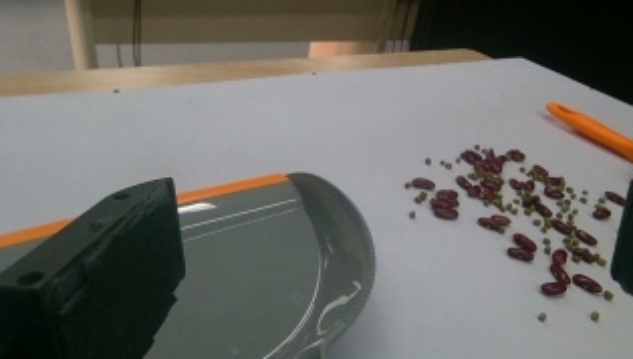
Prompt: What's the depth to the spot at pixel <551, 206>?
Response: 32.0 cm

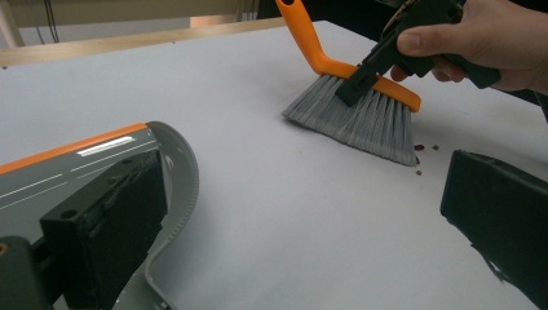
Prompt: What's the depth to the spot at pixel <164, 278>?
Response: 16.0 cm

